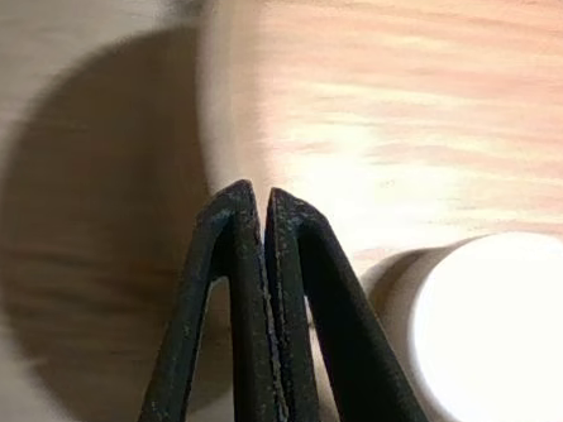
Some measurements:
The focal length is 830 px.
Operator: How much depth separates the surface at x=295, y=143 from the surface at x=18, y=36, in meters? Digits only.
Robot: 0.662
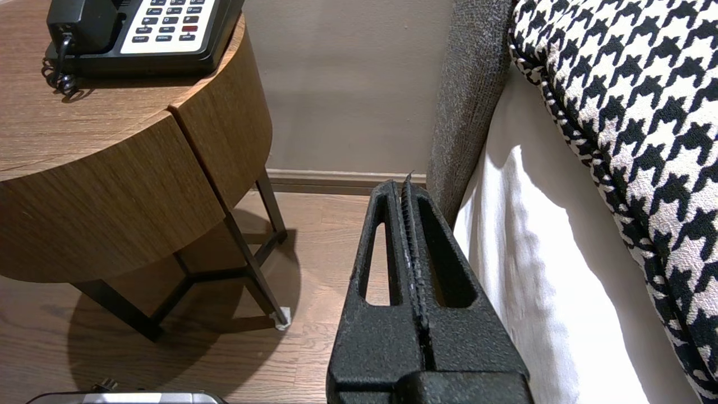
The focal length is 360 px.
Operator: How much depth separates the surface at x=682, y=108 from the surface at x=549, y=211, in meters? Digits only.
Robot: 0.104
